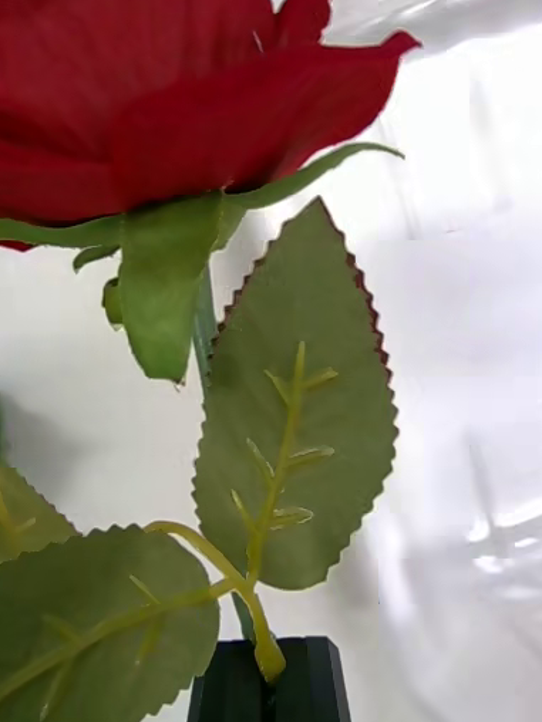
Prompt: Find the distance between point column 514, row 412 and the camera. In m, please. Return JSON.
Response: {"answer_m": 0.299}

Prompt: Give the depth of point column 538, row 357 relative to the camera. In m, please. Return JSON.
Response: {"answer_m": 0.297}

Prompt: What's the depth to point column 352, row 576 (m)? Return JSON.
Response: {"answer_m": 0.311}

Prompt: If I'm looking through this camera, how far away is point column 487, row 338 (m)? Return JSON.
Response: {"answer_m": 0.294}

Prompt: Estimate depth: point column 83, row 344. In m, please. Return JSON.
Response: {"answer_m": 0.288}

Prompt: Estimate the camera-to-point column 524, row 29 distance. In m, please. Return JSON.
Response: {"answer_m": 0.280}

